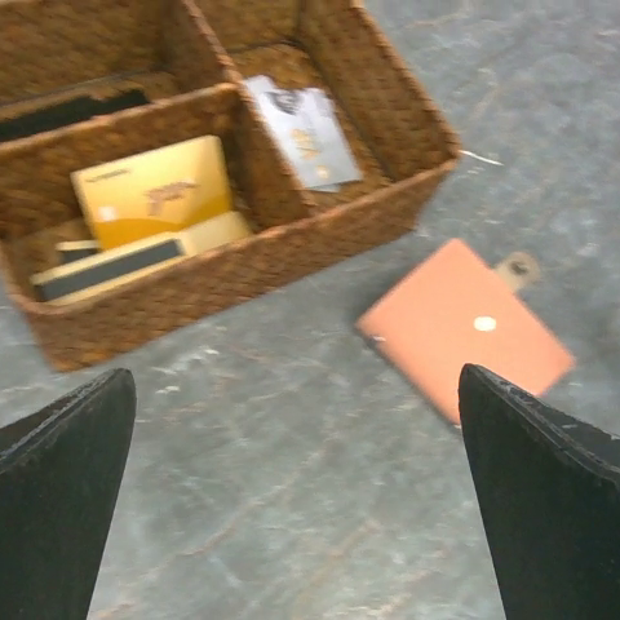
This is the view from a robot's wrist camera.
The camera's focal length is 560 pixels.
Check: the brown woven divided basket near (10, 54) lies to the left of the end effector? Yes
